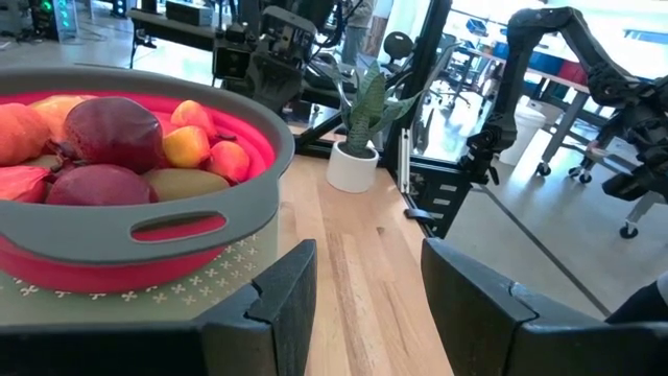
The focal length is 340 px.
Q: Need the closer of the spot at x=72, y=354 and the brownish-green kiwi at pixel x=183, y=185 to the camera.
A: spot at x=72, y=354
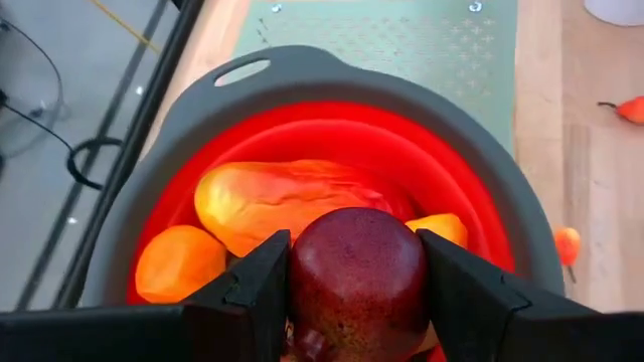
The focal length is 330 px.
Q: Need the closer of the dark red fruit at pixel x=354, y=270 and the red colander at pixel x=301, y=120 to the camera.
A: dark red fruit
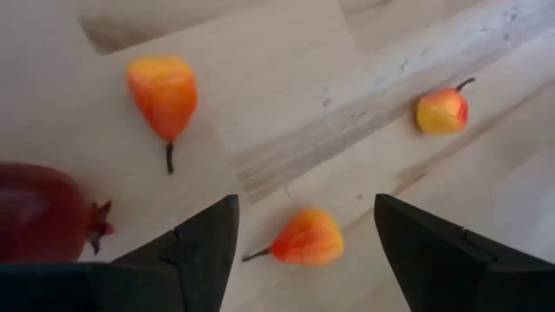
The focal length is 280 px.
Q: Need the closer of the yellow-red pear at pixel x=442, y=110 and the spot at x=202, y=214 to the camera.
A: spot at x=202, y=214
